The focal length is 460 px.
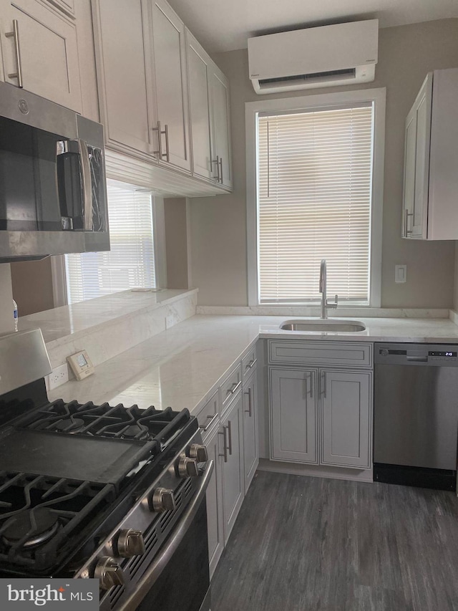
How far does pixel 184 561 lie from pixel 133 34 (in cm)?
188

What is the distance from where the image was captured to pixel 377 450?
2670mm

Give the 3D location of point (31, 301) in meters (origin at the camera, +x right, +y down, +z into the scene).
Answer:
(-1.61, -0.04, 3.72)

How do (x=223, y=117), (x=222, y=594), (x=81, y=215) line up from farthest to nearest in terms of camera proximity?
1. (x=223, y=117)
2. (x=222, y=594)
3. (x=81, y=215)

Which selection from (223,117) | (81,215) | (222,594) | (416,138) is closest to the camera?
(81,215)

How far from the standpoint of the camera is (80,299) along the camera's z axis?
12.4 ft

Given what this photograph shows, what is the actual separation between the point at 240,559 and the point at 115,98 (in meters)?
2.03

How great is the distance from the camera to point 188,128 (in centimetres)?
240

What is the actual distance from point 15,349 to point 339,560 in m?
1.69

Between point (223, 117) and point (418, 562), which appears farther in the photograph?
point (223, 117)

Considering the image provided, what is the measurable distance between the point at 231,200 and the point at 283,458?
1.81 m

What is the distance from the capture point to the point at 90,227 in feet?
4.34

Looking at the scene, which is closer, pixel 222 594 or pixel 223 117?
pixel 222 594

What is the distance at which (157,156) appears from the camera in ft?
6.57

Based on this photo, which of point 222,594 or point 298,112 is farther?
point 298,112

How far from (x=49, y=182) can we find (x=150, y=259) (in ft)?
7.29

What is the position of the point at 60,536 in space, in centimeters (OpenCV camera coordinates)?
(-31, 43, 85)

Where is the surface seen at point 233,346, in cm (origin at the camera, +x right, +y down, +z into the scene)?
(2, 22, 244)

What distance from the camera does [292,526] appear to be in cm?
233

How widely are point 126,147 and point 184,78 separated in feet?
2.82

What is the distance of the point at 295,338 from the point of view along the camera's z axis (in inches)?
106

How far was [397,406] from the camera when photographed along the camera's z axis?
2596 mm

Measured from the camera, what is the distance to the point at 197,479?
4.55 ft
